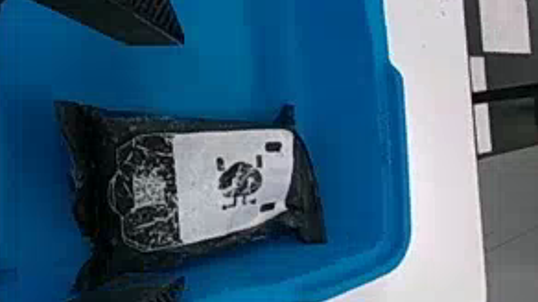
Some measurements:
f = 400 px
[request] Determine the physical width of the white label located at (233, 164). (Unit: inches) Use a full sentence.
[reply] The real-world width of the white label located at (233, 164) is close to 2.4 in.
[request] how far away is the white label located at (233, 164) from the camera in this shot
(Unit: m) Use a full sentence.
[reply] The z-distance from the camera to the white label located at (233, 164) is 0.207 m.
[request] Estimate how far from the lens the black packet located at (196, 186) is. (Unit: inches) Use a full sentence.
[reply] The black packet located at (196, 186) is at a depth of 7.8 in.
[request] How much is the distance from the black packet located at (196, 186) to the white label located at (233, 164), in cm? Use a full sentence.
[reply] Between the black packet located at (196, 186) and the white label located at (233, 164), the distance is 2.2 cm.
